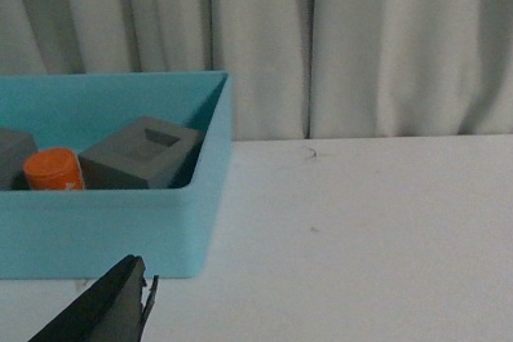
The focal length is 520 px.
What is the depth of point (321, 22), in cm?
56.3
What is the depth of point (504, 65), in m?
0.593
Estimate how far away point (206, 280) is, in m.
0.451
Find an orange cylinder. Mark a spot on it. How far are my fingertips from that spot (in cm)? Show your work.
Where the fingertips would meet: at (330, 259), depth ≈ 10.0 cm
Orange cylinder: at (52, 169), depth ≈ 46.0 cm
Forward = object depth - fingertip depth = 46.0 - 10.0 = 36.0 cm
Right of the fingertips ≈ -22.1 cm
Down from the fingertips ≈ 0.0 cm
Total distance = √(forward² + right² + down²) = √(36.0² + (-22.1)² + 0.0²) = 42.2 cm
